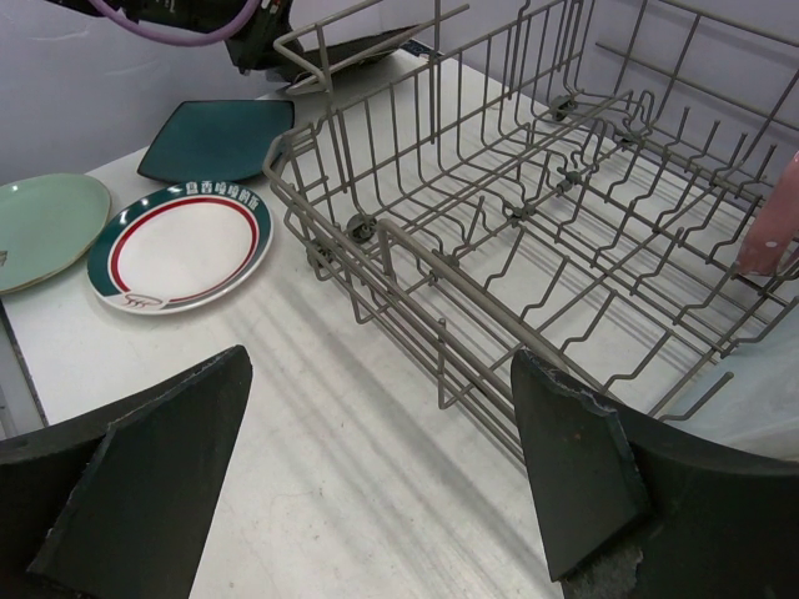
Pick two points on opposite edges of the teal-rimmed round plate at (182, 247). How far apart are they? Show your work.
Real size ≈ 19.8 cm
Opposite edges: (88, 274), (271, 222)
Size in pixels = √((271 − 88)² + (274 − 222)²) = 190 px
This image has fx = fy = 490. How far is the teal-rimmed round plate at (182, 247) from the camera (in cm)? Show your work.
Depth = focal length × real size ÷ size in pixels = 490 × 19.8 ÷ 190 = 51.1 cm
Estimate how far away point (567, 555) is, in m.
0.102
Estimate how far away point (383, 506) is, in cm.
37.6
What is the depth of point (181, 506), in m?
0.103
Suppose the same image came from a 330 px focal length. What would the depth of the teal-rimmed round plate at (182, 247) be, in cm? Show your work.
Depth = focal length × real size ÷ size in pixels = 330 × 19.8 ÷ 190 = 34.4 cm
